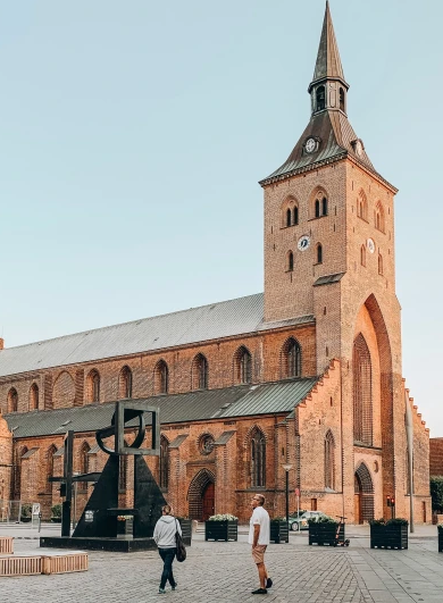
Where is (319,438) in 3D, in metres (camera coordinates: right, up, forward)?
(5.71, -7.99, 46.00)

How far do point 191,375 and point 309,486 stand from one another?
56.8 ft

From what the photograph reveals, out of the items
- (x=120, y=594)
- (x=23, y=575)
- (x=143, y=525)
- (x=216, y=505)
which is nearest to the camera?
(x=120, y=594)

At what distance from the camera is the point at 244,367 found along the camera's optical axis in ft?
184

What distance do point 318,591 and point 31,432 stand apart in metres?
54.7

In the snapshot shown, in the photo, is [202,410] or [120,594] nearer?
[120,594]

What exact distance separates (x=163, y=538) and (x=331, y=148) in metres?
43.7

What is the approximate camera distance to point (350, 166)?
53787mm

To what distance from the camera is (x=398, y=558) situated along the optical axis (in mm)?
23174

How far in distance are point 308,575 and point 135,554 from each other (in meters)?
7.02

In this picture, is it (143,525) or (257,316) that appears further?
(257,316)

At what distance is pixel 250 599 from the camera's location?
1348 cm

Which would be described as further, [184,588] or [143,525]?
[143,525]

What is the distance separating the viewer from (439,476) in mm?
64159

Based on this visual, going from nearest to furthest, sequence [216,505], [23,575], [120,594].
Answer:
[120,594], [23,575], [216,505]

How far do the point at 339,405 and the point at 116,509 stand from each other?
1018 inches

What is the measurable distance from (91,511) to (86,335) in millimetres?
48957

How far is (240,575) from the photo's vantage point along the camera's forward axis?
57.9ft

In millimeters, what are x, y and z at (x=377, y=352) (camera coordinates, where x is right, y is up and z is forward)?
(10839, -3548, 55190)

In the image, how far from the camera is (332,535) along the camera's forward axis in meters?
28.9

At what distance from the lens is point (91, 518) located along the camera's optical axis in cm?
2537

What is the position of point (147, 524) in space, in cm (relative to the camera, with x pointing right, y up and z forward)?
(-238, -710, 2513)

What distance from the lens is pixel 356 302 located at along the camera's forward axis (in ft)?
169
